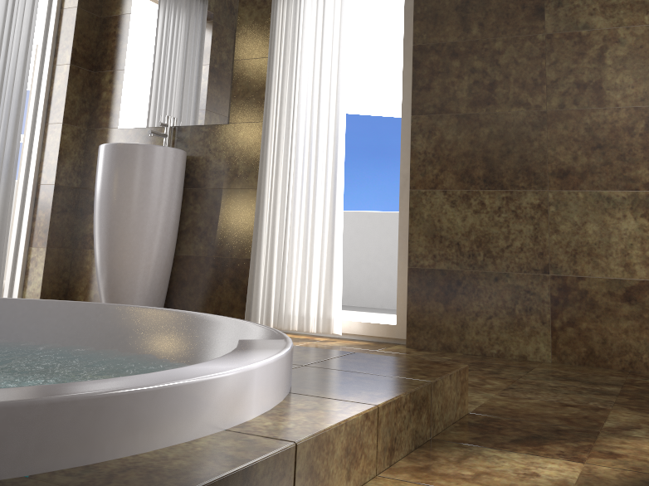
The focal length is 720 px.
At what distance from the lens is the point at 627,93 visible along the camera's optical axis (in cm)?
300

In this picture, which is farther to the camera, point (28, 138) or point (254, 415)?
point (28, 138)

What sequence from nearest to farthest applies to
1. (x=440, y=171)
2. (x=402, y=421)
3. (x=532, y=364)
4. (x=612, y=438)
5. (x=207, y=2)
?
(x=402, y=421)
(x=612, y=438)
(x=532, y=364)
(x=440, y=171)
(x=207, y=2)

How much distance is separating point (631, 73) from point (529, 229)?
0.80 metres

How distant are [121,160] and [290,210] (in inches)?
35.1

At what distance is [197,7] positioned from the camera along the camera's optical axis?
4.00 meters

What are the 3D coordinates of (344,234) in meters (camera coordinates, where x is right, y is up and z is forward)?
(0.17, 0.08, 6.38)

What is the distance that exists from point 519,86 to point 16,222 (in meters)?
2.89

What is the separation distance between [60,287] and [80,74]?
1247 mm

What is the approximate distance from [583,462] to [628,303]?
1552mm

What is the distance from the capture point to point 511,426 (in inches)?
75.6

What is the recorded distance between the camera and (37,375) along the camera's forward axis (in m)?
1.84

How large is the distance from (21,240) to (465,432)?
10.4 ft

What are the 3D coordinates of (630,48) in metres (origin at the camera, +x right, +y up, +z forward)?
(1.32, 0.83, 2.99)

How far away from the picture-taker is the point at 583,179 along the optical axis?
3.07 meters

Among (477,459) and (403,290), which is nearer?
(477,459)

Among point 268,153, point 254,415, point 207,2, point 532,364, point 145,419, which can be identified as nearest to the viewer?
point 145,419

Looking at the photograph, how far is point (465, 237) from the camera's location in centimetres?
329

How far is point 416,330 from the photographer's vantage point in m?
3.39

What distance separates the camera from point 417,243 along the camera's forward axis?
3.39m

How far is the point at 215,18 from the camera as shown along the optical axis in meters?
3.94

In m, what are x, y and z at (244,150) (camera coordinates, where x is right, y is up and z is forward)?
(-0.43, 0.49, 3.82)
